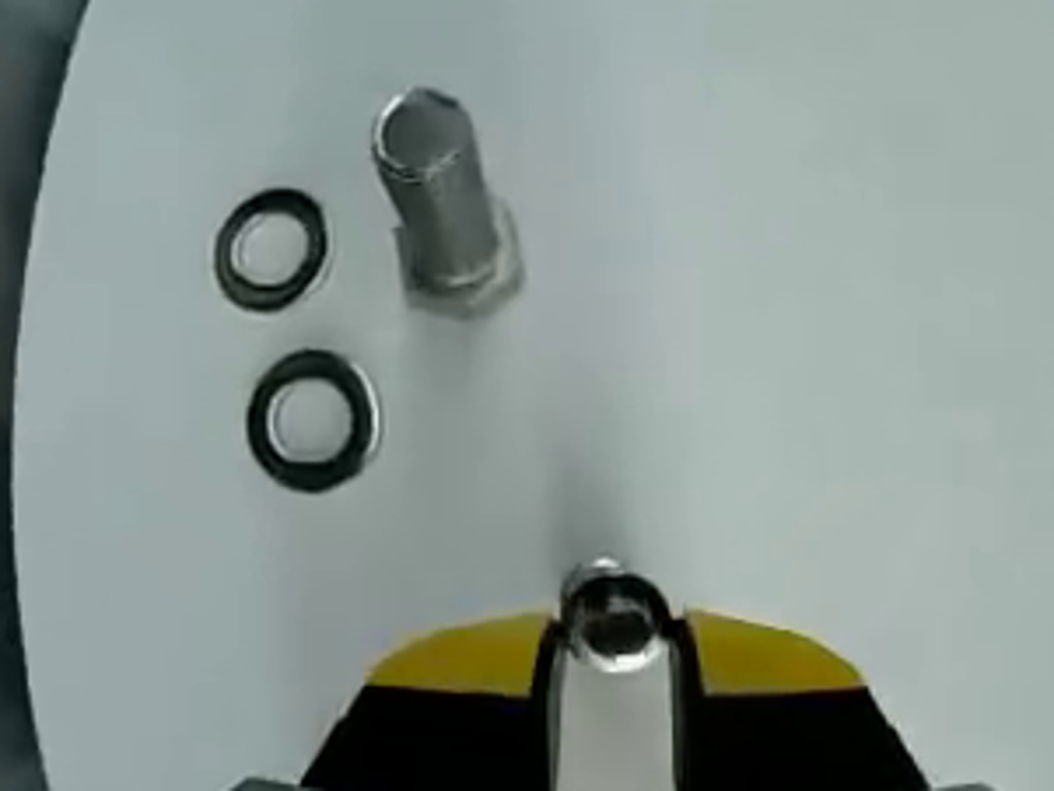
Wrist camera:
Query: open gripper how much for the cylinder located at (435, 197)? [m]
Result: about 0.018 m
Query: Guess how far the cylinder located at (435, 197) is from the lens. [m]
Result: about 0.130 m
